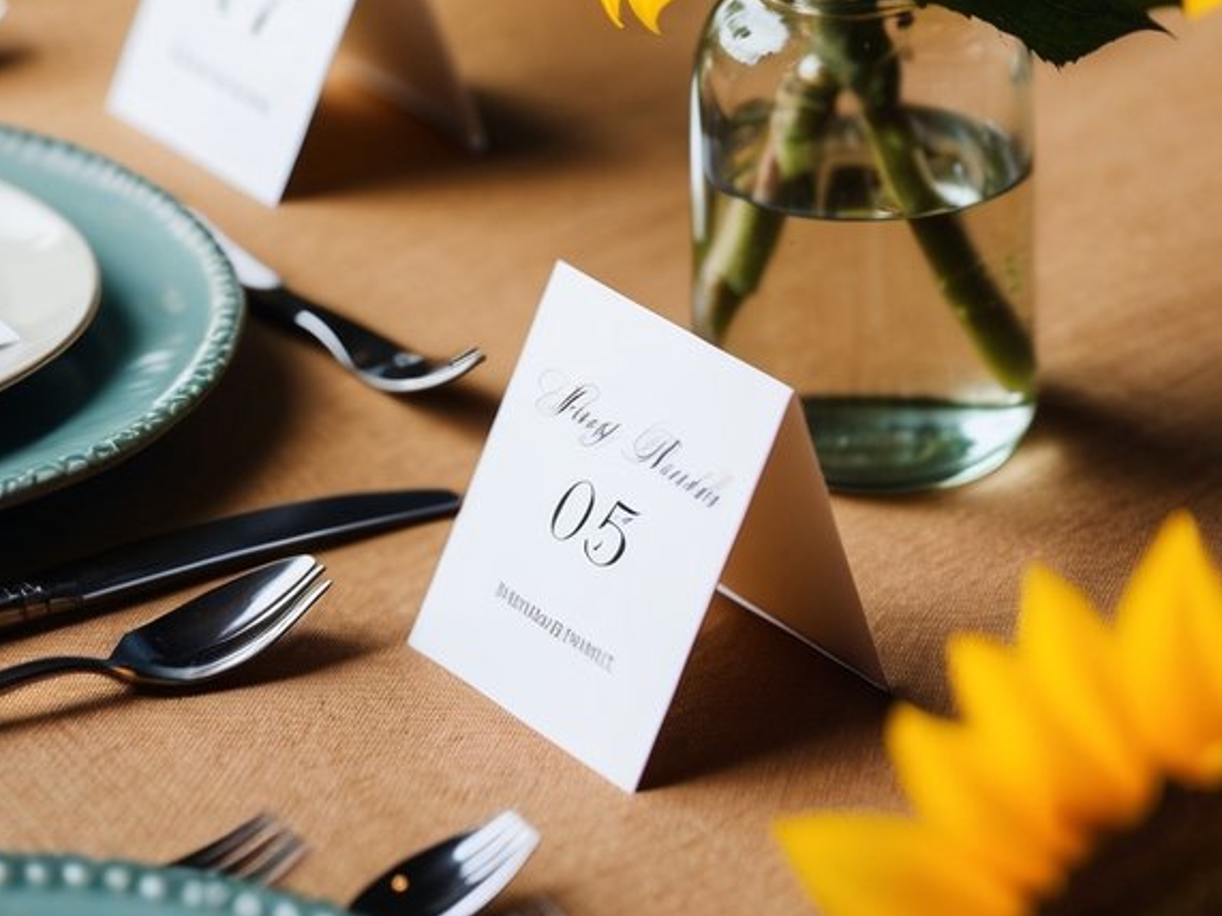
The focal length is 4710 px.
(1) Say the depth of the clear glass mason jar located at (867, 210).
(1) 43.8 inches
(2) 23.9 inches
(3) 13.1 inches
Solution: 1
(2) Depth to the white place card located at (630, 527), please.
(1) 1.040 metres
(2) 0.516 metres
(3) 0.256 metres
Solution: 1
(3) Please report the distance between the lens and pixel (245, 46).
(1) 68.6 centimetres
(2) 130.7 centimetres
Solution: 2
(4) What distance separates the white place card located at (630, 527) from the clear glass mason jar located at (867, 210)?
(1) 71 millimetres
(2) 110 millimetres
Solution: 2
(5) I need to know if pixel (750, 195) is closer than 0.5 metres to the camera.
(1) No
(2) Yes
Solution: 1
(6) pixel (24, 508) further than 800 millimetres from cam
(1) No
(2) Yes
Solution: 2
